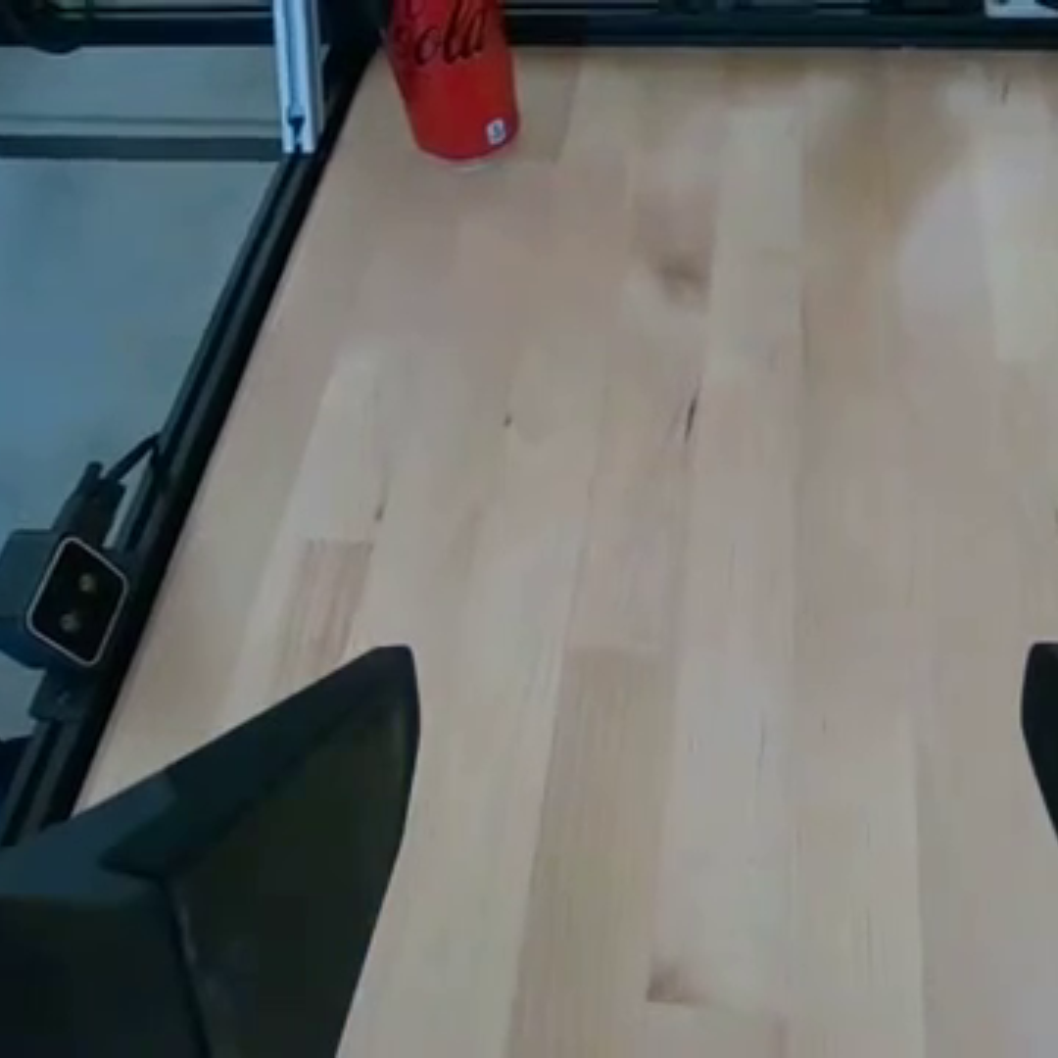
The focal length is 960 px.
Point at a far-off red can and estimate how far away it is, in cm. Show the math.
Location: (448, 54)
Edges: (399, 86), (509, 68)
Size in pixels = sqrt((509 - 399)^2 + (86 - 68)^2) = 111 px
Physical size ≈ 6.2 cm
Distance = focal length * physical size / size in pixels = 960 * 6.2 / 111 = 53.6 cm
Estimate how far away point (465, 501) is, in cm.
44.0
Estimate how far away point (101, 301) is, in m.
1.679
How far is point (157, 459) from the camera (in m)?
0.460
